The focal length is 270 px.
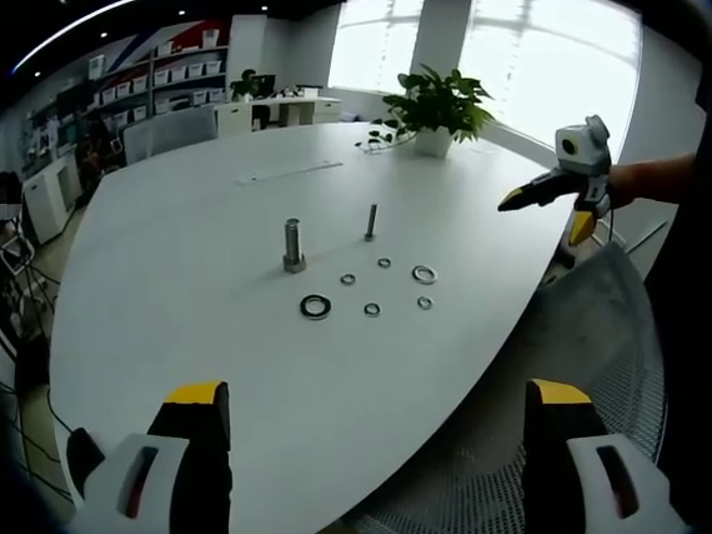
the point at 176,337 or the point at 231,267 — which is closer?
the point at 176,337

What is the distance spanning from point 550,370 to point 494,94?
2.729 m

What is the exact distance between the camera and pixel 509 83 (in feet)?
5.797

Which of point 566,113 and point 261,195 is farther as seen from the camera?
point 566,113

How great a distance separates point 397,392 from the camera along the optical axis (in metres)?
0.221

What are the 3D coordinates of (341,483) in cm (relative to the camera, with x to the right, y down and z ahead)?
(-1.3, 16.4, 15.2)

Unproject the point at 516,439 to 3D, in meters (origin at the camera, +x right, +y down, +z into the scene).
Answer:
(0.150, 0.164, 0.177)

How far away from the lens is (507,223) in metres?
0.542

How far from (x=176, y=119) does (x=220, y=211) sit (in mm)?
837

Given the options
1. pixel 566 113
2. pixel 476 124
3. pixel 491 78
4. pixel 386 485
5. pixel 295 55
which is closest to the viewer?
pixel 386 485

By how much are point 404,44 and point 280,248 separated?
3.403m

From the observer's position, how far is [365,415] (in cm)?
20.1

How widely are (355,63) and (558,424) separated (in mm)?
4117

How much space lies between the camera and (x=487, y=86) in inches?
76.29

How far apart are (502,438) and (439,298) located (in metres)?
0.190

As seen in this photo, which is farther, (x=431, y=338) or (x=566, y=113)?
(x=566, y=113)

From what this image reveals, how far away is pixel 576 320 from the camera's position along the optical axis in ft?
0.842

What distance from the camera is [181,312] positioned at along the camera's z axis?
258 mm

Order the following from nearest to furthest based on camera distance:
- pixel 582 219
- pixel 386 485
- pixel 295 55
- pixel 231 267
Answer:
pixel 386 485 < pixel 582 219 < pixel 231 267 < pixel 295 55

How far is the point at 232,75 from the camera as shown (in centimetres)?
321.6

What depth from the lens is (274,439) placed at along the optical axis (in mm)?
174

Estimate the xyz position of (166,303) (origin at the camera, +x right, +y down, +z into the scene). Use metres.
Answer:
(-0.234, 0.043, 0.263)
